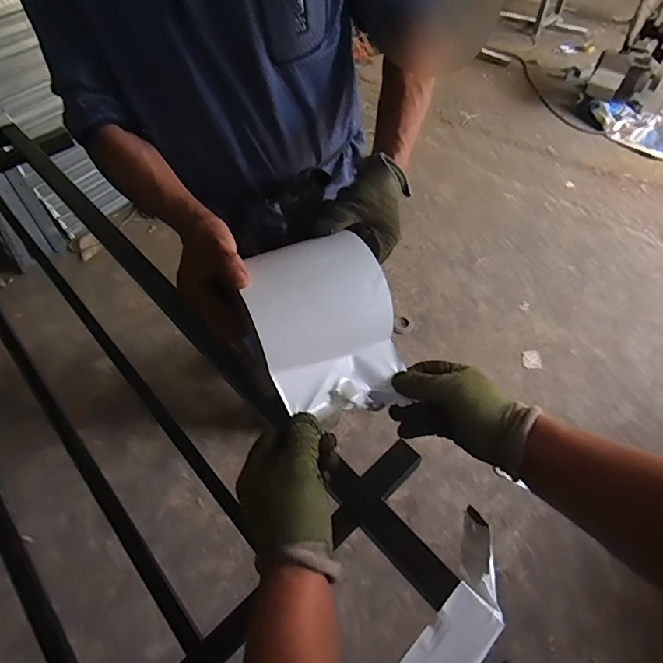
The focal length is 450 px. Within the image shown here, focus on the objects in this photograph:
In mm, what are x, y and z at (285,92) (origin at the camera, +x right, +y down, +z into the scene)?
(-60, -308, 579)

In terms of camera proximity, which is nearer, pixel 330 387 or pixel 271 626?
pixel 271 626

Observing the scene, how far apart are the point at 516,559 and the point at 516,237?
1.31 meters

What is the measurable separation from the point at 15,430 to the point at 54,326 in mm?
489

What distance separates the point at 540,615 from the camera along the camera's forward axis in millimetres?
1211

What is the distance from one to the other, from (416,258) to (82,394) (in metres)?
1.38

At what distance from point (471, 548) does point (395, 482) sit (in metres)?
0.12

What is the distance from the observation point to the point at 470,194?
2148mm

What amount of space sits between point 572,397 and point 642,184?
133.1 centimetres

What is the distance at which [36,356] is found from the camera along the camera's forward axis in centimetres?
162.9

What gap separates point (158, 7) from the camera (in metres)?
0.50

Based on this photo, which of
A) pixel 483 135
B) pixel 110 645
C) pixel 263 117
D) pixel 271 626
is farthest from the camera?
pixel 483 135

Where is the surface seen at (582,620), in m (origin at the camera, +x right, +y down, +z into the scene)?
(0.669, 0.771, 1.200)

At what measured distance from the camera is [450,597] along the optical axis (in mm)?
512

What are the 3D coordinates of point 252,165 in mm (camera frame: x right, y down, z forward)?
(-112, -236, 640)

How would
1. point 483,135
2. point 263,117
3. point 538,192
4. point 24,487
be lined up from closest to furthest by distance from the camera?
point 263,117, point 24,487, point 538,192, point 483,135

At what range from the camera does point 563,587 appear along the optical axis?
1.25 m

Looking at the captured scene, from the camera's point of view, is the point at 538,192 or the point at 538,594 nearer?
the point at 538,594

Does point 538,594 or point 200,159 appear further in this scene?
point 538,594

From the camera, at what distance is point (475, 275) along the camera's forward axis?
1869mm

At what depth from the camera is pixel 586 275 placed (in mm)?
1842

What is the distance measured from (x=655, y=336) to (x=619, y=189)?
865mm

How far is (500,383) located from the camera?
1.63 m
